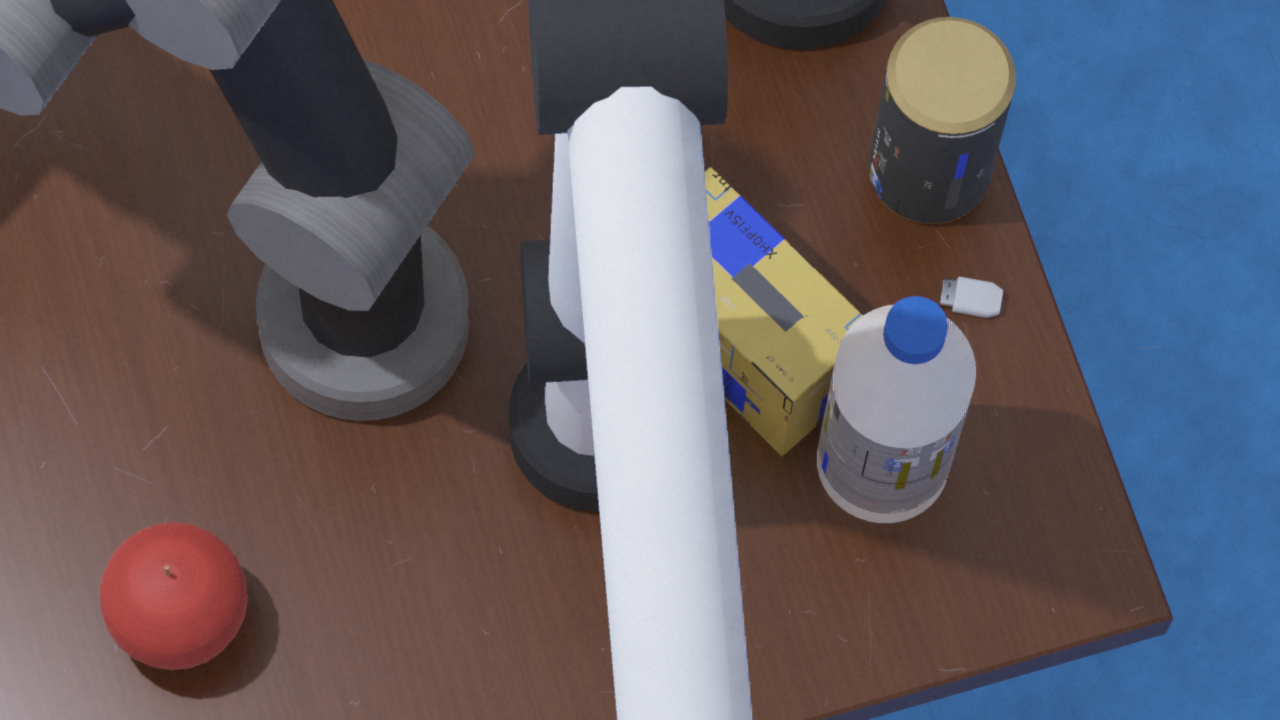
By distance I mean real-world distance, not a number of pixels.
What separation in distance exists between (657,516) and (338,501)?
0.544 meters

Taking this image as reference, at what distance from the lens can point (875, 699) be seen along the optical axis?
2024 mm

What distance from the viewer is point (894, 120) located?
2.035 meters

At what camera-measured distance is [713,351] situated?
1557 mm

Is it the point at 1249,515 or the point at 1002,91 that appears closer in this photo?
the point at 1002,91

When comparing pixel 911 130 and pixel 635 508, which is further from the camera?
pixel 911 130

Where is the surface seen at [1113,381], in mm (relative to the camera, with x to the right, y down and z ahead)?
(329, 15, 2760)

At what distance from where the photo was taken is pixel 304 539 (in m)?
2.047

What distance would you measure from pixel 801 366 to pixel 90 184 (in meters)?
0.403

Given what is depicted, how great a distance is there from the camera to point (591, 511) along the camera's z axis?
2057 millimetres

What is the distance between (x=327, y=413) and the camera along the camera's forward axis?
206.7 centimetres

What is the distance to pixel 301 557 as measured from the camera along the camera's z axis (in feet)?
6.704

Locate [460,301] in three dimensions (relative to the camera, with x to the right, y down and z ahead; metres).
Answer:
(-0.093, -0.030, 2.061)

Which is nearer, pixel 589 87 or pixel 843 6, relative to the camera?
pixel 589 87

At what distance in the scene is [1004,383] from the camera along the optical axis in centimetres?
209.1

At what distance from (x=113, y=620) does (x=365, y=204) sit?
26.0cm

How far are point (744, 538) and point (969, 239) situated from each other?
0.210 metres

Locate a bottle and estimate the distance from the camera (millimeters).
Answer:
(895,411), 1932 millimeters
